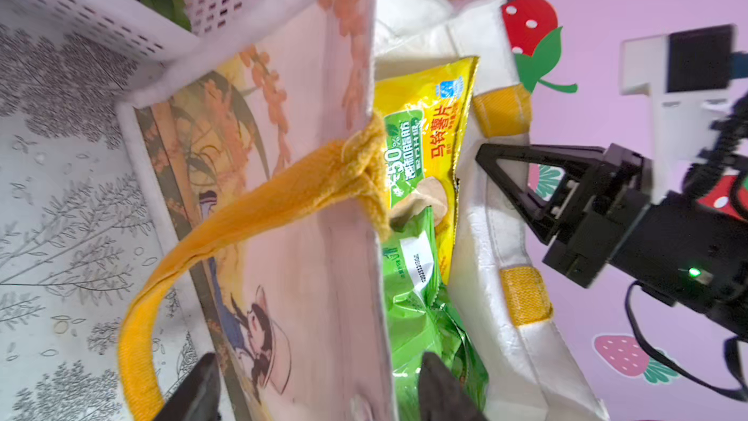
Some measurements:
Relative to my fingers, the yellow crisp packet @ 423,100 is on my right.
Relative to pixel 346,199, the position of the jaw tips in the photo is lower.
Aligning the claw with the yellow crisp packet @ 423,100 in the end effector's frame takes 0.066m right and 0.022m up.
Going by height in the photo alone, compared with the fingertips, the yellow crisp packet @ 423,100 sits higher.
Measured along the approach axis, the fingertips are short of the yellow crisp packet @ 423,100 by 0.154m.
